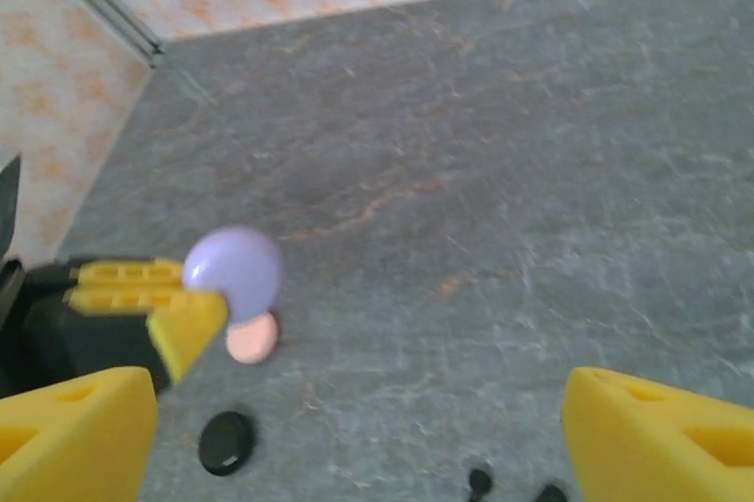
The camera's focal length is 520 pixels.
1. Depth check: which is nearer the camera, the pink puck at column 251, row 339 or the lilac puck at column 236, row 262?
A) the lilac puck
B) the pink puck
A) the lilac puck
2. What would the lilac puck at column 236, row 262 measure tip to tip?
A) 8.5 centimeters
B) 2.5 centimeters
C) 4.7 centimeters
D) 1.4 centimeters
C) 4.7 centimeters
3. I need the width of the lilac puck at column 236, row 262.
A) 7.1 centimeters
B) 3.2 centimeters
B) 3.2 centimeters
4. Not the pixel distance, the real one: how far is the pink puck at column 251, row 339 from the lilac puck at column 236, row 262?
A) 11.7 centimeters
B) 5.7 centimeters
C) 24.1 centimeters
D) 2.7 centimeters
C) 24.1 centimeters
